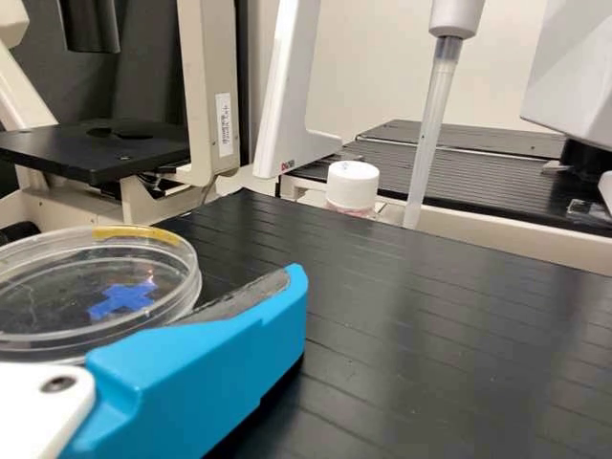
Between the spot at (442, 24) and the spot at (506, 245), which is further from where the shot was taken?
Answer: the spot at (506, 245)
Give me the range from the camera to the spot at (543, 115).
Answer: 51.1 centimeters
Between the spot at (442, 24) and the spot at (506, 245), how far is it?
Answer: 20.0 centimeters
